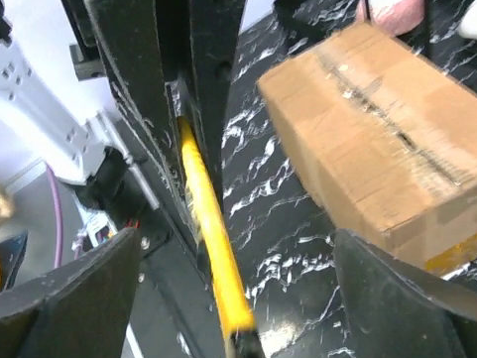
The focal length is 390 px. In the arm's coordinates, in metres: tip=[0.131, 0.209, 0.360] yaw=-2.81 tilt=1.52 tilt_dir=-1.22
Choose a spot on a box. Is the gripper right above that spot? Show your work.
Box: pixel (412, 165)
Going straight down, the gripper lands at: (236, 235)
Gap right in the image ≈ 0.095 m
Gap up in the image ≈ 0.137 m
Image right, in the arm's axes = (cos(yaw), sin(yaw)) = (cos(-2.81), sin(-2.81)) = (-0.946, -0.326)
Image up, in the arm's axes = (-sin(yaw), cos(yaw)) = (0.326, -0.946)
Move = gap right × image right + gap up × image up = 0.095 × (-0.946, -0.326) + 0.137 × (0.326, -0.946) = (-0.045, -0.161) m
Goal = tip + move = (0.131, 0.209) + (-0.045, -0.161) = (0.086, 0.048) m
Length of the move = √((-0.045)² + (-0.161)²) = 0.167 m
Lined up (within 0.02 m)? 0.167 ≥ 0.02, so no
